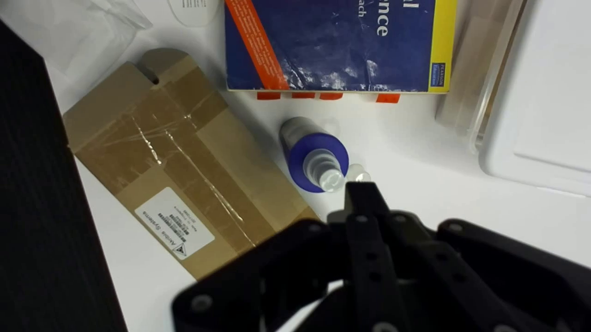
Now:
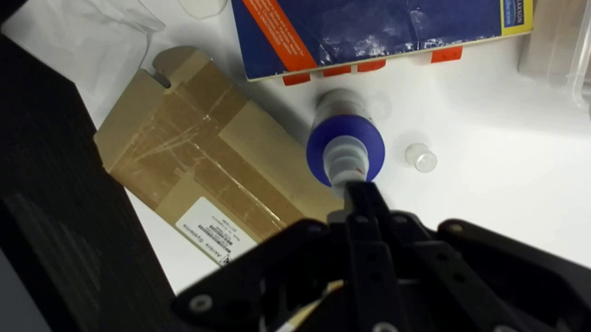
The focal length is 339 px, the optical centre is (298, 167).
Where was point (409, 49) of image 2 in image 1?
[362, 88]
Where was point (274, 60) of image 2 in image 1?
[254, 77]
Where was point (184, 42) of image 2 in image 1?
[171, 44]
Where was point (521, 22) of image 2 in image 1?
[442, 85]
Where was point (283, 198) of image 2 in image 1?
[244, 197]
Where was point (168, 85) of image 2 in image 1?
[156, 82]
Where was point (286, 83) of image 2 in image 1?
[259, 97]
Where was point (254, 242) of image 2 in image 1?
[211, 234]
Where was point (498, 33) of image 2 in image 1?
[426, 89]
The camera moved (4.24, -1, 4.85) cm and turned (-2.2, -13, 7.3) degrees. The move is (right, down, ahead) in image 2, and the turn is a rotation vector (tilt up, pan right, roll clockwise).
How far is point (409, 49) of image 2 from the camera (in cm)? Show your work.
Same point in image 1: (362, 88)
Lens distortion: small
Without the rotation = (362, 88) rotated by (2.2, 13, -7.3) degrees = (435, 55)
Disparity in x = 435 - 409 = 26 px
Pixels from centre = 435 - 298 = 137 px
Depth = (focal length * move right - pixels from centre * move ahead) / disparity = (339 * 4.24 - 137 * 4.85) / 26 = (1437.36 - 664.45) / 26 = 772.91 / 26 = 29.7 cm
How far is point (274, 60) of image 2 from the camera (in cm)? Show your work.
Same point in image 1: (254, 77)
Lens distortion: small
Without the rotation = (254, 77) rotated by (2.2, 13, -7.3) degrees = (319, 65)
Disparity in x = 319 - 274 = 45 px
Pixels from centre = 319 - 298 = 21 px
Depth = (focal length * move right - pixels from centre * move ahead) / disparity = (339 * 4.24 - 21 * 4.85) / 45 = (1437.36 - 101.85) / 45 = 1335.51 / 45 = 29.7 cm
